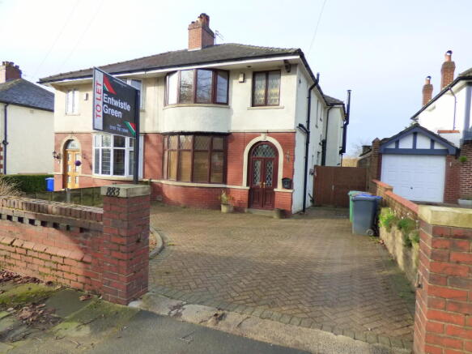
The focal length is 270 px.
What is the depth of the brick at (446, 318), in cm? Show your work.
Edges: (427, 313), (469, 317)
True size: about 30.4 cm
Size in the image = sqrt((469 - 427)^2 + (317 - 313)^2) = 42 px
Depth = focal length * true size / size in the image = 270 * 30.4 / 42 = 195.4 cm
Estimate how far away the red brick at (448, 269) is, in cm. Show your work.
Edges: (430, 268), (471, 270)
True size: about 30.2 cm
Size in the image = sqrt((471 - 430)^2 + (270 - 268)^2) = 41 px
Depth = focal length * true size / size in the image = 270 * 30.2 / 41 = 198.9 cm
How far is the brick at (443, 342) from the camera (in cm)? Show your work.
Edges: (426, 342), (466, 342)
True size: about 29.5 cm
Size in the image = 466 - 426 = 40 px
Depth = focal length * true size / size in the image = 270 * 29.5 / 40 = 199.1 cm
